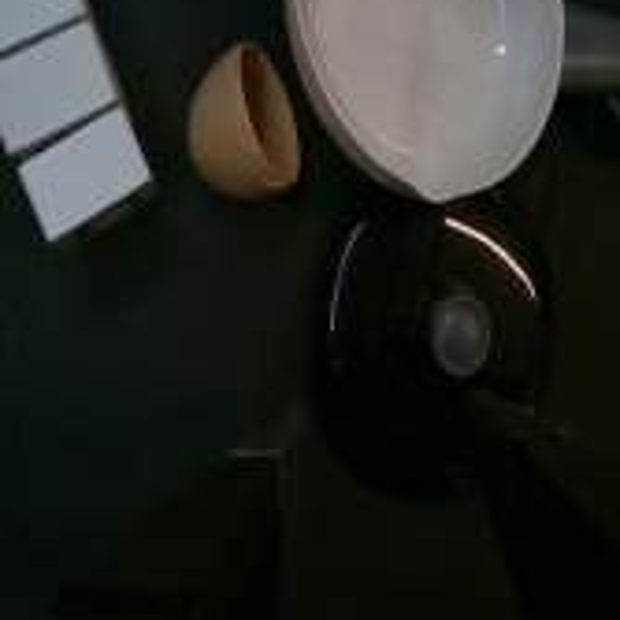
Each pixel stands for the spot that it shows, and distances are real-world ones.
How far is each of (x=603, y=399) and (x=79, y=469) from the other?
23.4cm

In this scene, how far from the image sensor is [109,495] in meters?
0.232

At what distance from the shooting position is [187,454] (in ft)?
0.776

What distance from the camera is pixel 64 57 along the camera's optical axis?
18.1cm

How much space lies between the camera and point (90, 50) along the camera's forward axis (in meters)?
0.182

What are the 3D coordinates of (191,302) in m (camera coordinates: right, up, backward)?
(-0.046, 0.002, -0.233)

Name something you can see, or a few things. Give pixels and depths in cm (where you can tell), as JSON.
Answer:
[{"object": "white pan", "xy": [421, 16]}, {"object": "tan cup", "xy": [235, 120], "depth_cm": 19.0}, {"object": "pot lid", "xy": [443, 335], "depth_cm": 22.0}]

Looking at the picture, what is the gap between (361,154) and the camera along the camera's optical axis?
0.200m

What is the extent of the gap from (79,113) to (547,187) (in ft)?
0.628

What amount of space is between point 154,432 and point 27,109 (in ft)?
0.327

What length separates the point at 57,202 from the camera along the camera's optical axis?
182 millimetres

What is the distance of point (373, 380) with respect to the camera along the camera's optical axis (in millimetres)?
234

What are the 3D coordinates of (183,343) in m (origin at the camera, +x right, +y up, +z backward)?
(-0.049, -0.010, -0.233)

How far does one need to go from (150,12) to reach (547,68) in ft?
0.491

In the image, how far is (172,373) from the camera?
233 millimetres
